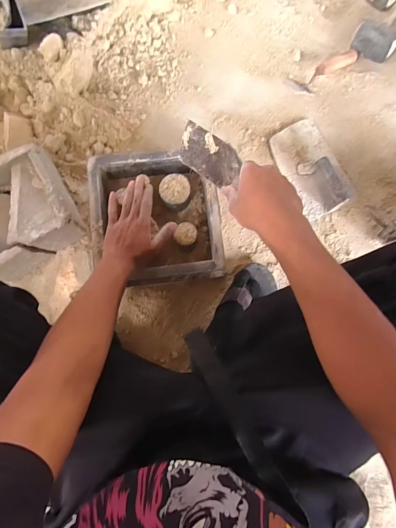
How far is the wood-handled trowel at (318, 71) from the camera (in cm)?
72.4
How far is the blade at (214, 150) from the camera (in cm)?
47.5
